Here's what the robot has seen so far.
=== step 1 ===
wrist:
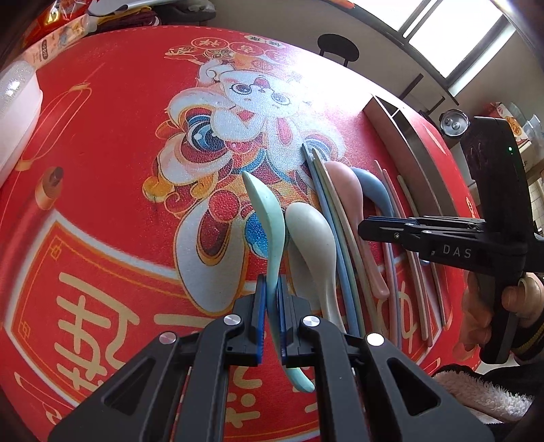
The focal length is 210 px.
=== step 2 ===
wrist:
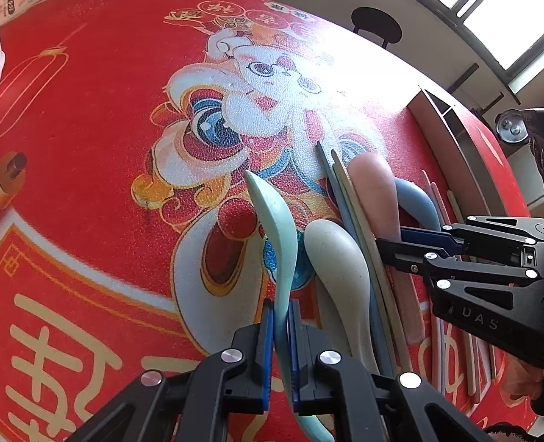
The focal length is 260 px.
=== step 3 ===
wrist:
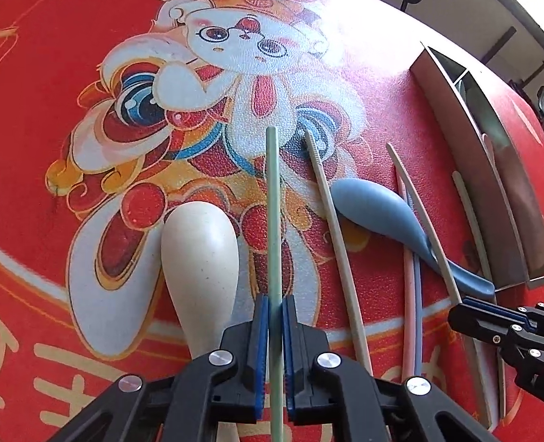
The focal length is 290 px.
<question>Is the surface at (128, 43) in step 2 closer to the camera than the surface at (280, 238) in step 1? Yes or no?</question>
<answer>No.</answer>
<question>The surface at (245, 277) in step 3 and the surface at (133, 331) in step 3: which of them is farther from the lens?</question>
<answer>The surface at (245, 277) in step 3.</answer>
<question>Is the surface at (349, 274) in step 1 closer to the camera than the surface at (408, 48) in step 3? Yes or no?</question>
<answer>Yes.</answer>
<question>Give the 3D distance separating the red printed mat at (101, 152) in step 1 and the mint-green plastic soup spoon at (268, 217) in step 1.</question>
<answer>Around 16.3 centimetres.</answer>
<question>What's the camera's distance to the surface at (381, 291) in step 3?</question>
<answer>Around 16.3 centimetres.</answer>
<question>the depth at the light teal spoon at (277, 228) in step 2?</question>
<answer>Around 12.6 centimetres.</answer>
